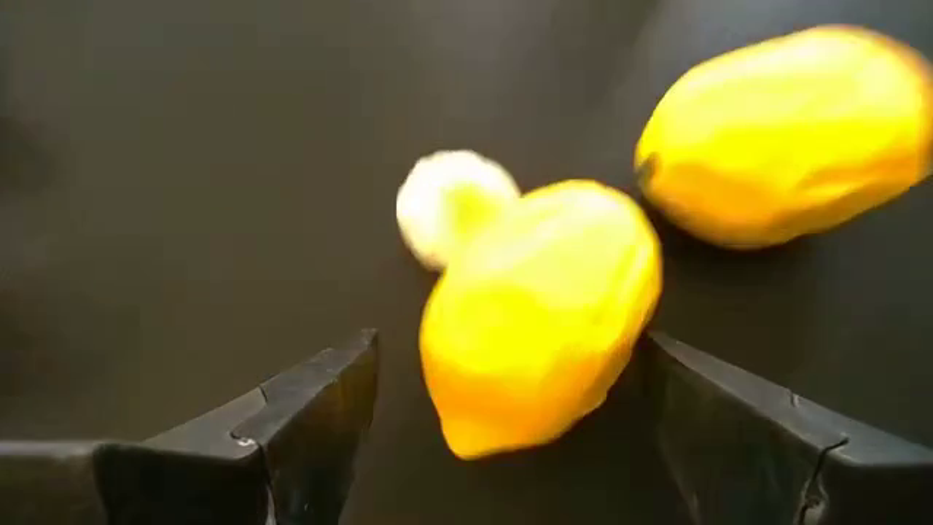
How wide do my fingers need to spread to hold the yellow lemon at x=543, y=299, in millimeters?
61 mm
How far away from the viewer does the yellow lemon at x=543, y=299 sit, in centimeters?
9.4 cm
